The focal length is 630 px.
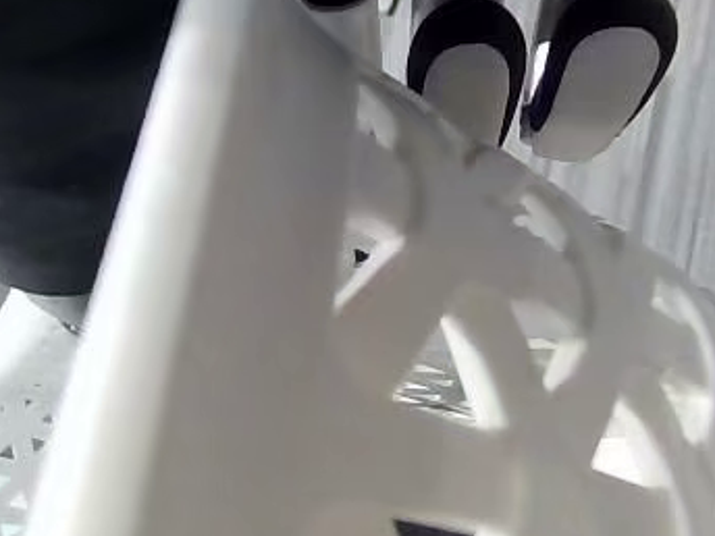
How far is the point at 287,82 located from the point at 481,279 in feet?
0.102

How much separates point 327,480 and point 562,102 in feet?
0.282

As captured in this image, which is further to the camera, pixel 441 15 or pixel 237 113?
pixel 441 15

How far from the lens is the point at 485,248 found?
0.072 meters

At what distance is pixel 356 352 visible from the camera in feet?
0.192

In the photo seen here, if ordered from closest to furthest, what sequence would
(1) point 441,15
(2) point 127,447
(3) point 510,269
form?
(2) point 127,447, (3) point 510,269, (1) point 441,15

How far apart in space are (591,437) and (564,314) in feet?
0.048

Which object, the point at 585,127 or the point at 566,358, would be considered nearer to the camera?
the point at 566,358

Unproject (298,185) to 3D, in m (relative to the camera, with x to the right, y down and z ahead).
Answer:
(-0.005, -0.007, 0.055)

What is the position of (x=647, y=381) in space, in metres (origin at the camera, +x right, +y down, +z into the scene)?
(0.039, 0.015, 0.085)

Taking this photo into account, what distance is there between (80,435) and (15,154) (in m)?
0.031

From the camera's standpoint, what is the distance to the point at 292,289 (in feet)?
0.176

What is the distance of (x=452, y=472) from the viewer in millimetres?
62

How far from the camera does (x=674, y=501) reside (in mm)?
81

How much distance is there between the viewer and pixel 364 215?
0.207 feet

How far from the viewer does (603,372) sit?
79mm

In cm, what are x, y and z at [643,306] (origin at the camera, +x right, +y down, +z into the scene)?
(4.0, 0.5, 8.9)

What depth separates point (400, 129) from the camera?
0.219 ft

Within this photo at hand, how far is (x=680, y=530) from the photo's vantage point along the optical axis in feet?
0.265

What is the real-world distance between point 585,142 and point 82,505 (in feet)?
0.356

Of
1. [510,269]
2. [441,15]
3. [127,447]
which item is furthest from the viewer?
[441,15]
